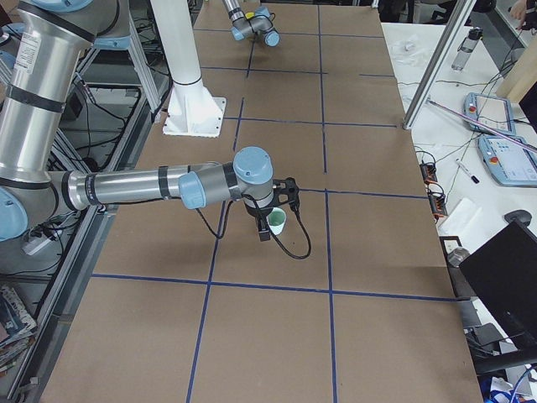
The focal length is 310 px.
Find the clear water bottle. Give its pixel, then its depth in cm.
(466, 47), 181.8 cm
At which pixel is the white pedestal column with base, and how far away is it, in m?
(194, 111), 1.383 m
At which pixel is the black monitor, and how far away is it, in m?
(503, 271), 0.824 m
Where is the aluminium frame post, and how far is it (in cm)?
(461, 14), 101.6 cm
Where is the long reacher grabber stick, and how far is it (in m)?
(507, 135), 1.520 m
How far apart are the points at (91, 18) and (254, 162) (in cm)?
38.0
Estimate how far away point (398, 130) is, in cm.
143.4
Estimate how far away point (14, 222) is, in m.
0.553
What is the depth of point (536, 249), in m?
0.730
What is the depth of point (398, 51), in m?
1.979
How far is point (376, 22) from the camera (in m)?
2.053
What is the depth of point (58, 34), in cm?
52.6
